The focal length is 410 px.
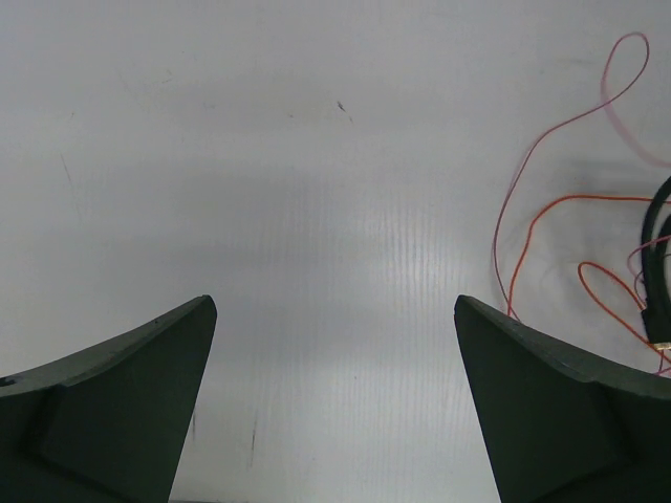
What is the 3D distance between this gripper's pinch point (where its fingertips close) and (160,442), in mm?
69

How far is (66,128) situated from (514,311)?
32.0 centimetres

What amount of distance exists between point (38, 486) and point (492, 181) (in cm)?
27.0

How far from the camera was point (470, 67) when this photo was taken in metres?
0.269

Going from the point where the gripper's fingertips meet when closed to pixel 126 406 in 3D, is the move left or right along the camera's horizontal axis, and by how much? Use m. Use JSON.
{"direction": "left", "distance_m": 0.044}

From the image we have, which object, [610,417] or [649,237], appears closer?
[610,417]

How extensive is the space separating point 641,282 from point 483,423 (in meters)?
0.226

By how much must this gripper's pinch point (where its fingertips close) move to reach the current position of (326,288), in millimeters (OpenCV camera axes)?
(-6, 3, 124)

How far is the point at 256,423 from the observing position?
0.277 metres

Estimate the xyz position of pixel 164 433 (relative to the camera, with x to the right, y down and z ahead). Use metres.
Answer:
(-0.046, 0.046, 0.108)

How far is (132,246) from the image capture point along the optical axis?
0.270m

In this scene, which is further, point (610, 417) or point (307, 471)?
point (307, 471)

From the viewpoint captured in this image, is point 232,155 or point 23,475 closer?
point 23,475

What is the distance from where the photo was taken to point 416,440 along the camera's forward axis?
0.915ft

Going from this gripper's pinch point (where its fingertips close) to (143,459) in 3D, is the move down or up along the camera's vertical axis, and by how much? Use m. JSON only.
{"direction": "down", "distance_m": 0.031}

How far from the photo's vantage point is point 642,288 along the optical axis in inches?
10.90

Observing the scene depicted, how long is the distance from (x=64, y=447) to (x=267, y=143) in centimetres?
22.7

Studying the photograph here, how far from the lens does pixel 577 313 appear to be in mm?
277

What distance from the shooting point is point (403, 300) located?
27.4 centimetres

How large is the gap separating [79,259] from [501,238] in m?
0.281

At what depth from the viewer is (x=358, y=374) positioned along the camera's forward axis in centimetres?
27.6

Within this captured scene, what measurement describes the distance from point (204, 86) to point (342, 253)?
0.141 metres

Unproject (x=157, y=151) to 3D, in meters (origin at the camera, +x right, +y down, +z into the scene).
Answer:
(-0.118, -0.070, 0.268)

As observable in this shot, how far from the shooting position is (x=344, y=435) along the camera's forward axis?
0.278m

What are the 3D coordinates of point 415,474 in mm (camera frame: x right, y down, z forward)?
(53, 148, 280)
